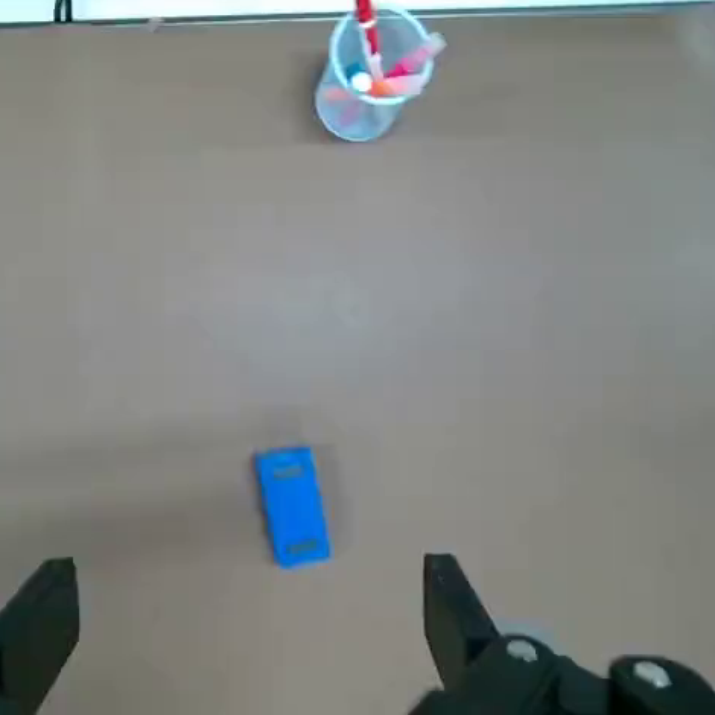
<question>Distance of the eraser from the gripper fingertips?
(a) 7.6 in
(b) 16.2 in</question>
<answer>b</answer>
